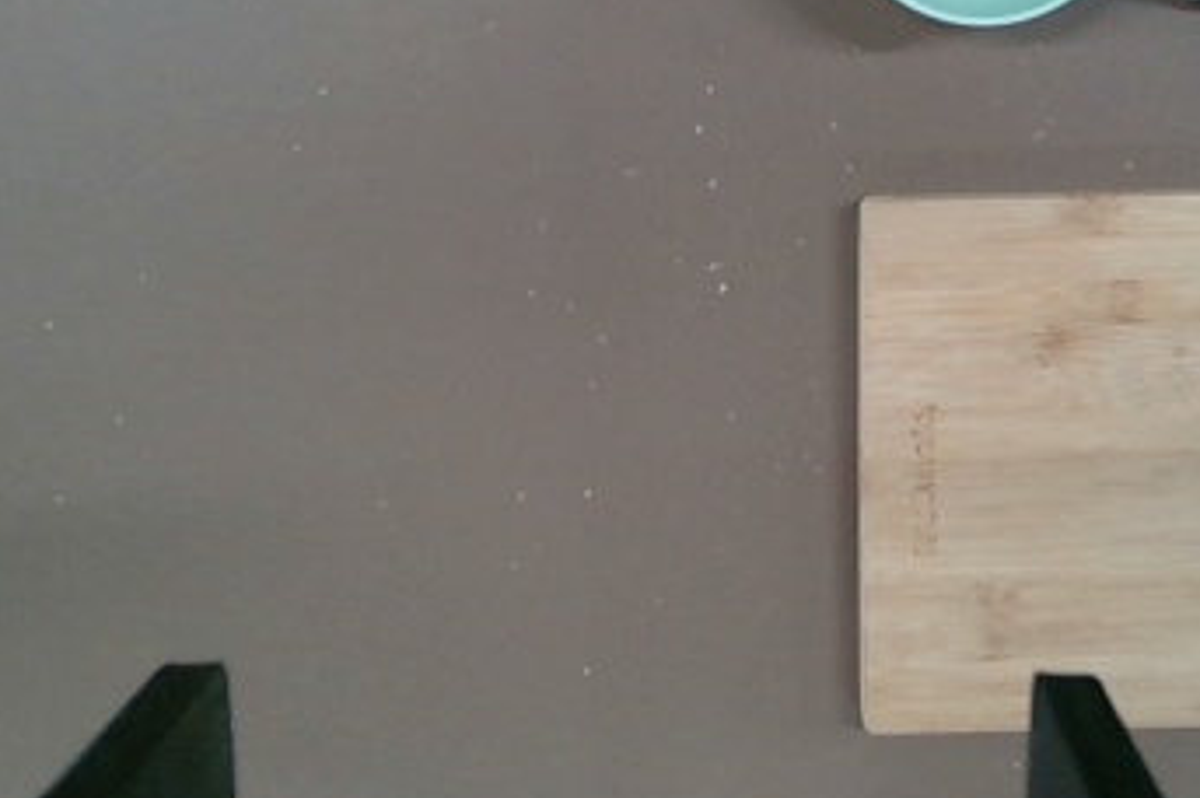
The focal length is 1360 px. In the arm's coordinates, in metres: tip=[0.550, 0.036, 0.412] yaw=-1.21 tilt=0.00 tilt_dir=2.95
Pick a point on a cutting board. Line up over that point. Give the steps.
Cutting board: at (1131, 400)
Where the gripper would land: (700, 236)
Offset right in the picture ≈ 0.182 m
Offset up in the picture ≈ -0.071 m
Picture right, in the arm's axes = (cos(yaw), sin(yaw)) = (cos(-1.21), sin(-1.21)) = (0.353, -0.936)
Picture up, in the arm's axes = (-sin(yaw), cos(yaw)) = (0.936, 0.353)
Move = offset right * picture right + offset up * picture up = 0.182 * (0.353, -0.936) + (-0.071) * (0.936, 0.353) = (-0.002, -0.195) m
New position = tip + move = (0.550, 0.036) + (-0.002, -0.195) = (0.548, -0.159) m
Length of the move = sqrt((-0.002)^2 + (-0.195)^2) = 0.195 m
Lined up already (within 0.02 m)? 0.195 >= 0.02, so no
